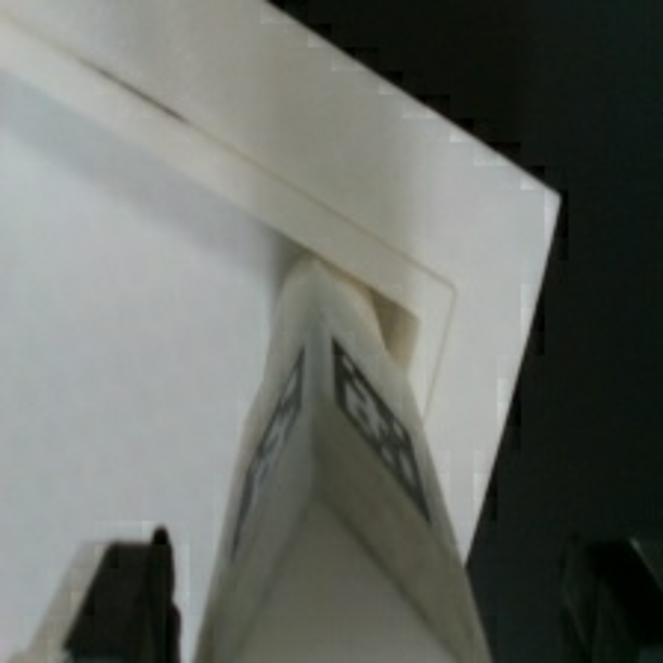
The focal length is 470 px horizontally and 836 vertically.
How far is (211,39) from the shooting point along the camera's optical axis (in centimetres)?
10.6

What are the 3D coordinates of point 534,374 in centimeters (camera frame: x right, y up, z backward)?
(6.5, -0.9, -15.4)

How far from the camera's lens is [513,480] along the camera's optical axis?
16.1cm

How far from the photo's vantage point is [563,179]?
0.473 ft

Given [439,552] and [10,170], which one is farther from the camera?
[10,170]

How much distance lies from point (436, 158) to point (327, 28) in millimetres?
42

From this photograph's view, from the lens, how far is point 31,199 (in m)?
0.135

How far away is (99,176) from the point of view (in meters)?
0.135

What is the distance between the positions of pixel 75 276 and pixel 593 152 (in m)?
0.157

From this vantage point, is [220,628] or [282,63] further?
[282,63]

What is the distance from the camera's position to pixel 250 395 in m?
0.149

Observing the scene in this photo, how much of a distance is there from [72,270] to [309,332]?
3.53 inches

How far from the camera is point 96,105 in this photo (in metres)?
0.108

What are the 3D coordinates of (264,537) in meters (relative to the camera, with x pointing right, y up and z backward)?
(-0.010, -0.016, -0.063)

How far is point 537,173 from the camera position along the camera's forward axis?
0.144 meters

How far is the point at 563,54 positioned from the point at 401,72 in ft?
0.158

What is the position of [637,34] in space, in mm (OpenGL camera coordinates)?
(89, 49, -138)

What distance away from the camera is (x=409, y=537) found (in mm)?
66

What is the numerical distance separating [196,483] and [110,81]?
2.99 inches

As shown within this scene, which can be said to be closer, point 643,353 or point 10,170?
point 10,170

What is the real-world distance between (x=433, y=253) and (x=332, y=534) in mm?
72

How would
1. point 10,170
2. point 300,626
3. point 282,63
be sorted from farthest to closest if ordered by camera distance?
point 10,170
point 282,63
point 300,626

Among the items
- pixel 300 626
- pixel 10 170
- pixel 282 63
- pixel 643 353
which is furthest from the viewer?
pixel 643 353
